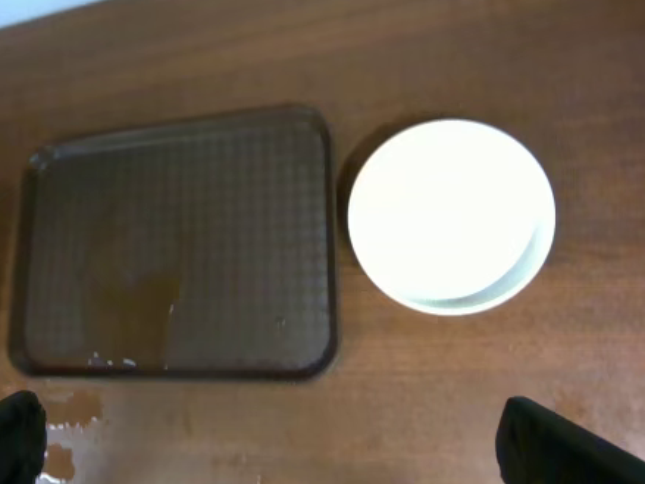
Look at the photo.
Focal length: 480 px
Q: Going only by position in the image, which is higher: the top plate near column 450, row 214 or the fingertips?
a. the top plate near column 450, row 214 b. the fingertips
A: a. the top plate near column 450, row 214
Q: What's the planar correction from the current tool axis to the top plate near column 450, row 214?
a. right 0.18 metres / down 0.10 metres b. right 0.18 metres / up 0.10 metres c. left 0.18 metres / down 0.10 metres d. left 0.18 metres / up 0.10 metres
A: a. right 0.18 metres / down 0.10 metres
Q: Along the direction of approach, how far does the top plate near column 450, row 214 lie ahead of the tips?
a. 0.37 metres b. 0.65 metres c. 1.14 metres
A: a. 0.37 metres
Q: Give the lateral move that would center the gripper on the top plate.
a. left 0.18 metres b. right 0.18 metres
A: b. right 0.18 metres
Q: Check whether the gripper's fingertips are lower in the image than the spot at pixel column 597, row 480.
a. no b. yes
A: a. no
